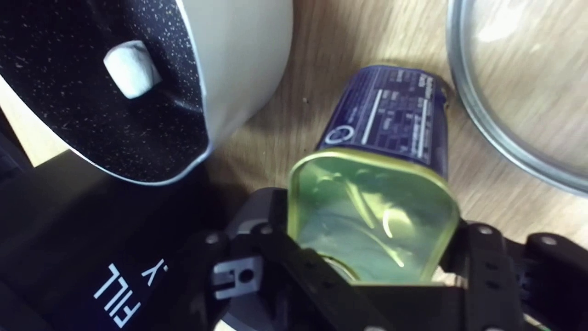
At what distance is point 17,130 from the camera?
450 millimetres

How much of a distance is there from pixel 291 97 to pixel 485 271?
0.15 metres

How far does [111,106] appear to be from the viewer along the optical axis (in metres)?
0.24

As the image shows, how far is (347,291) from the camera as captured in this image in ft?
0.27

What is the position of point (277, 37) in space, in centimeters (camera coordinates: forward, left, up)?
(16.0, 0.8, 6.2)

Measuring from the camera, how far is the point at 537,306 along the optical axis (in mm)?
116

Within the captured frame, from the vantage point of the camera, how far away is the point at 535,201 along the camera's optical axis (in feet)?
0.54

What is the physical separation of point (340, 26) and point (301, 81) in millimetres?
40

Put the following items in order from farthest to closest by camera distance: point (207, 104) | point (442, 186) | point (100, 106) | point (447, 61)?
point (100, 106) → point (447, 61) → point (207, 104) → point (442, 186)

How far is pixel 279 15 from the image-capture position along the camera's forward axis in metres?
0.16

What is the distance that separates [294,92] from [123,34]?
13.3 centimetres

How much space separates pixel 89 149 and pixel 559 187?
0.25 m

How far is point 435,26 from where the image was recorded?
5.80 inches

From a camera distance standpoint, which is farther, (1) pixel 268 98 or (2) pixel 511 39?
(1) pixel 268 98

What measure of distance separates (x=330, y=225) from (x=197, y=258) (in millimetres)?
57

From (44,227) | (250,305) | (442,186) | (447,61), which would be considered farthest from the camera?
(250,305)

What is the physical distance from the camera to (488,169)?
0.543 ft

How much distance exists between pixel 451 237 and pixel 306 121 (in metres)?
0.11

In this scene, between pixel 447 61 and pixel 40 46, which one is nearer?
pixel 447 61

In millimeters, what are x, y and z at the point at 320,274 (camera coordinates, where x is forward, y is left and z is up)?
(91, -7, -29)

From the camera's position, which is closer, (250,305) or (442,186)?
(442,186)

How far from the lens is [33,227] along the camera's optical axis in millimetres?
188

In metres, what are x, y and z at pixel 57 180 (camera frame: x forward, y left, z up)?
(0.223, 0.156, -0.009)
